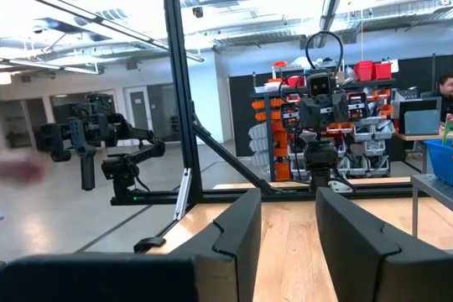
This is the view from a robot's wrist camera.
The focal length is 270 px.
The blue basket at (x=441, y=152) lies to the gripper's right.
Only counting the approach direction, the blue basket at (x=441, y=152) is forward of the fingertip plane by 10.2 in.
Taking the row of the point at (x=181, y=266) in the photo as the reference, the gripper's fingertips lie above it.
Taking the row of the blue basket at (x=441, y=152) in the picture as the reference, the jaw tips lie below it.
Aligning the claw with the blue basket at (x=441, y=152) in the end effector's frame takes 9.3 in to the right and 3.0 in down.
